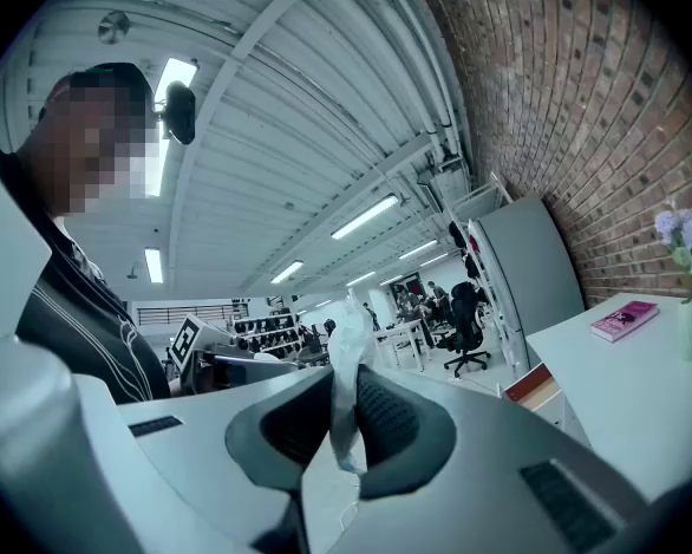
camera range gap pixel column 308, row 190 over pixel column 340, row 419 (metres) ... 2.27
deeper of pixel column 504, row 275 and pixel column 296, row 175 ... pixel column 296, row 175
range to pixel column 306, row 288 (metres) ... 4.68
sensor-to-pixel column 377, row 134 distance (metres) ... 1.78
